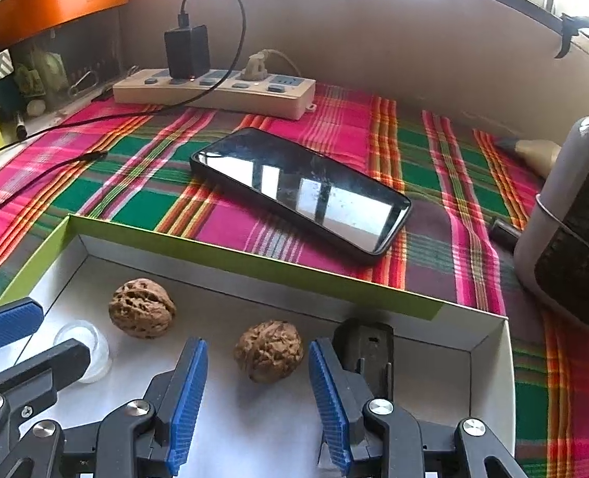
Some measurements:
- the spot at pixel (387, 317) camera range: 0.142 m
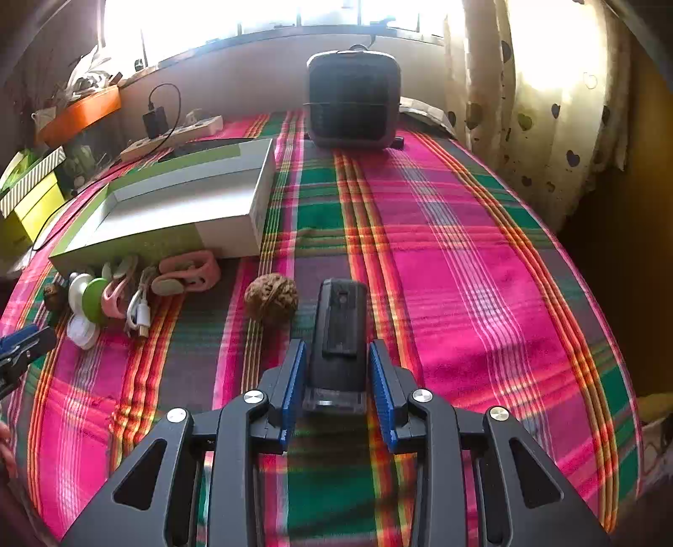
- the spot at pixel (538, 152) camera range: 0.502 m
